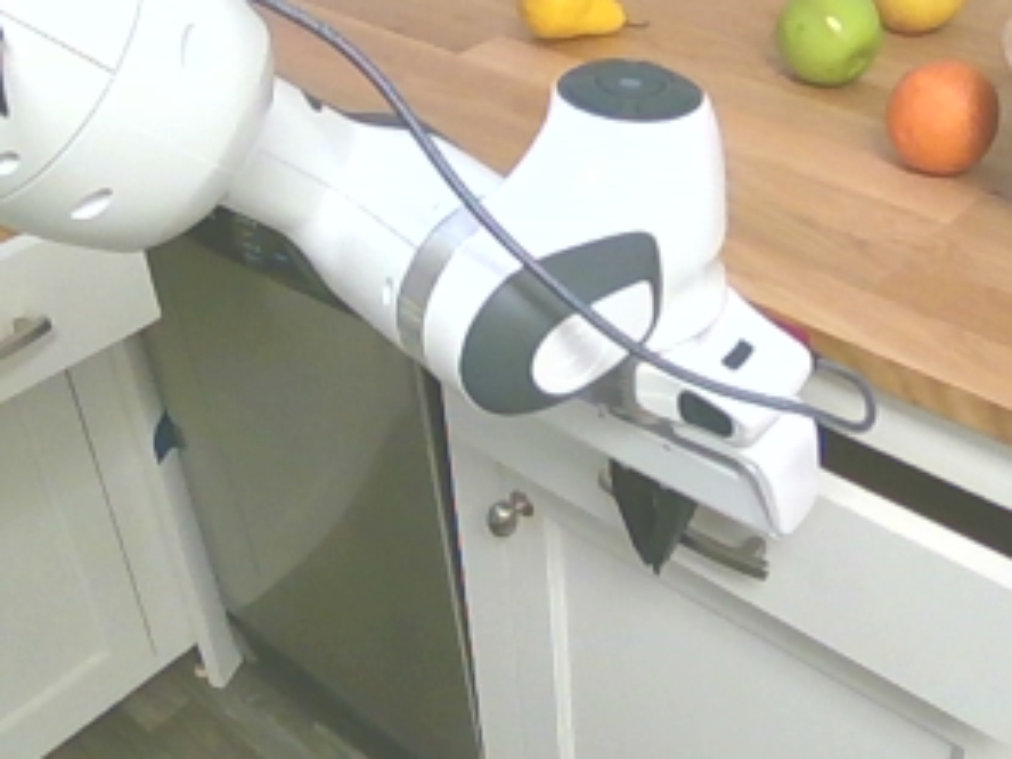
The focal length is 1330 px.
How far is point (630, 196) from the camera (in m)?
0.594
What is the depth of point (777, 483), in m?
0.674
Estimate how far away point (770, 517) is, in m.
0.702
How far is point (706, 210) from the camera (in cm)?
62.6
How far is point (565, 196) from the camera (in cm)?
58.1
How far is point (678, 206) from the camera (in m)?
0.613
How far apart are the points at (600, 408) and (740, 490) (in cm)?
9.6
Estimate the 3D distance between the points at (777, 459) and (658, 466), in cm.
9.8
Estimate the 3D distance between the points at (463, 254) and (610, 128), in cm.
8.5
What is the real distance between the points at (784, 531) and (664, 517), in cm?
10.5
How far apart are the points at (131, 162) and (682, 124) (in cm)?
27.4
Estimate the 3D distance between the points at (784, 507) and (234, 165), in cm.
37.3
